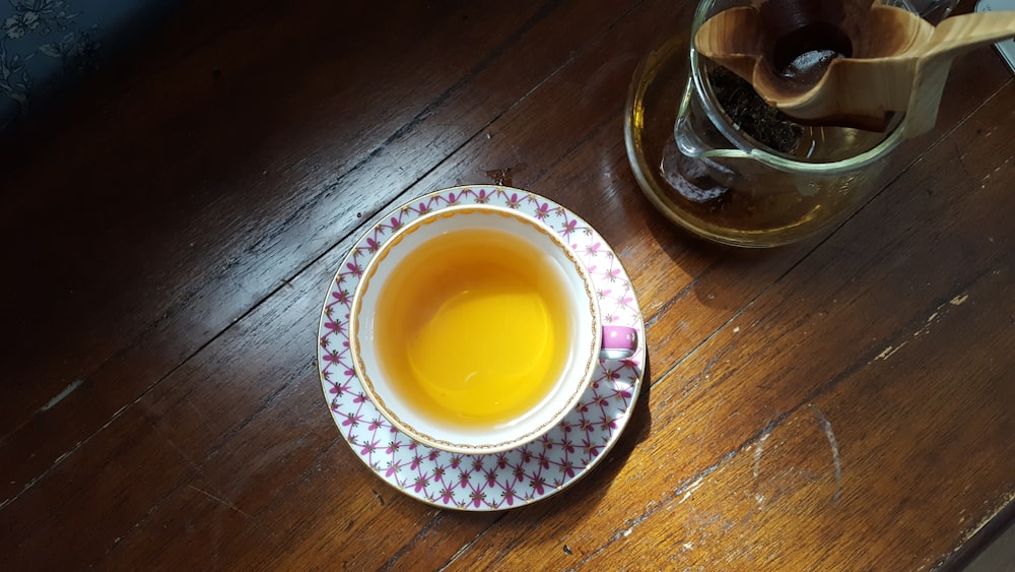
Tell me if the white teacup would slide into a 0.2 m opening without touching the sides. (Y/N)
Y
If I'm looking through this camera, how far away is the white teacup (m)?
In this image, the depth of the white teacup is roughly 0.432 m.
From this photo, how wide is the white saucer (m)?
The real-world width of the white saucer is close to 0.140 m.
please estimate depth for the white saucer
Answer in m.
From the look of it, the white saucer is 0.429 m from the camera.
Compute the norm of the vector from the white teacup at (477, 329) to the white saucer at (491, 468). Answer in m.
From the white teacup at (477, 329) to the white saucer at (491, 468) it is 0.061 m.
